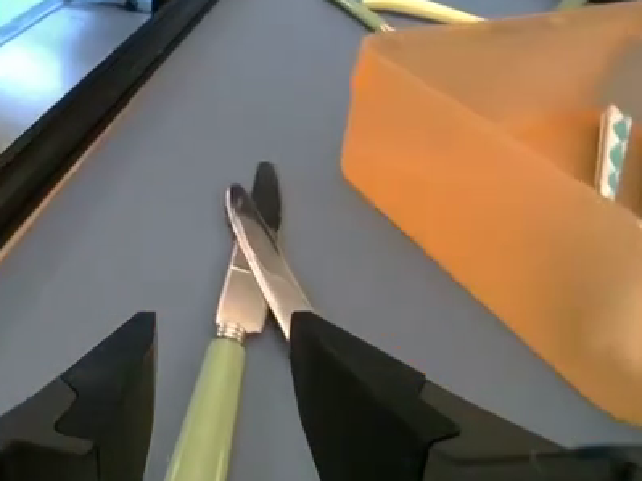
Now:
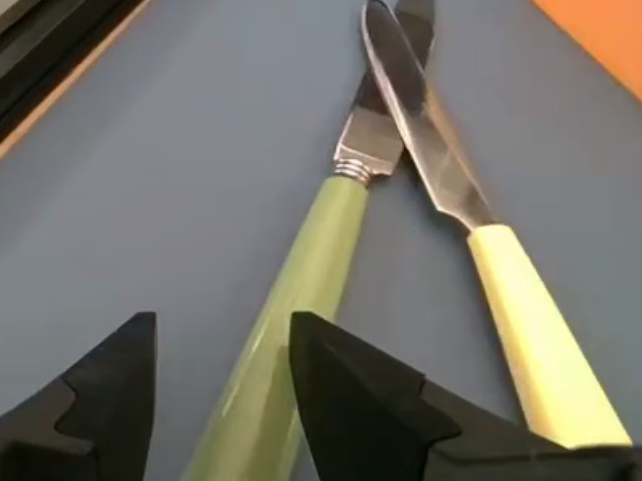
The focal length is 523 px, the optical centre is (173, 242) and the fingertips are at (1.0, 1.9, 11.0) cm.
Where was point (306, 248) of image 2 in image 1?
[201, 402]
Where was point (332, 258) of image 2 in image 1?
[221, 412]
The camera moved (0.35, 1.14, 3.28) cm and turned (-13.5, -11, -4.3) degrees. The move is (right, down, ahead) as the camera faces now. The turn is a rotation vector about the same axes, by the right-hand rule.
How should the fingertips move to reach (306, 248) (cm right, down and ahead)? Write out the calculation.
In image 1: (201, 402)
Lens distortion: small
Corrected for the turn = (201, 402) rotated by (13.5, 11, 4.3) degrees = (293, 282)
Disparity in y = 282 - 248 = 34 px
Pixels from centre = 282 - 242 = 40 px
Depth = (focal length * move down - pixels from centre * move ahead) / disparity = (523 * 1.14 - 40 * 3.28) / 34 = (596.22 - 131.2) / 34 = 465.02 / 34 = 13.7 cm
Right of the camera = (x - centre x) * depth / focal length = (306 - 173) * 13.7 / 523 = 3.5 cm
Down from the camera = (y - centre y) * depth / focal length = (248 - 242) * 13.7 / 523 = 0.2 cm
Offset = (right, down, depth) - fingertips = (3.5, 0.2, 13.7) - (1.0, 1.9, 11.0) = (2.5, -1.7, 2.7) cm
Would the fingertips close on that exact spot? no
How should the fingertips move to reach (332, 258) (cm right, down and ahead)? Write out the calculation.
In image 1: (221, 412)
Lens distortion: small
Corrected for the turn = (221, 412) rotated by (13.5, 11, 4.3) degrees = (312, 293)
Disparity in y = 293 - 258 = 35 px
Pixels from centre = 293 - 242 = 51 px
Depth = (focal length * move down - pixels from centre * move ahead) / disparity = (523 * 1.14 - 51 * 3.28) / 35 = (596.22 - 167.28) / 35 = 428.94 / 35 = 12.3 cm
Right of the camera = (x - centre x) * depth / focal length = (332 - 173) * 12.3 / 523 = 3.7 cm
Down from the camera = (y - centre y) * depth / focal length = (258 - 242) * 12.3 / 523 = 0.4 cm
Offset = (right, down, depth) - fingertips = (3.7, 0.4, 12.3) - (1.0, 1.9, 11.0) = (2.7, -1.5, 1.3) cm
Would the fingertips close on that exact spot? no
